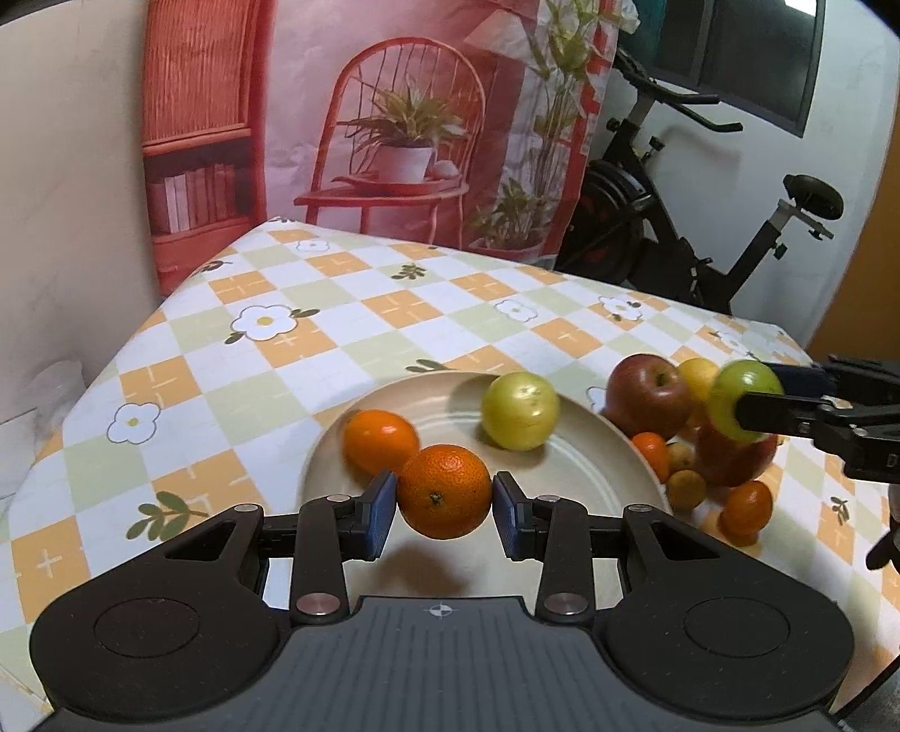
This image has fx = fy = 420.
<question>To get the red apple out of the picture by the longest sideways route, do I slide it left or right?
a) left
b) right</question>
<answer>a) left</answer>
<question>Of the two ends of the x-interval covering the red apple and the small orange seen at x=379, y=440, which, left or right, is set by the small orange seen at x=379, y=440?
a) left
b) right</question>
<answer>a) left</answer>
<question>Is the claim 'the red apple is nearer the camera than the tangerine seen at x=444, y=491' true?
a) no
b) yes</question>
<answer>a) no</answer>
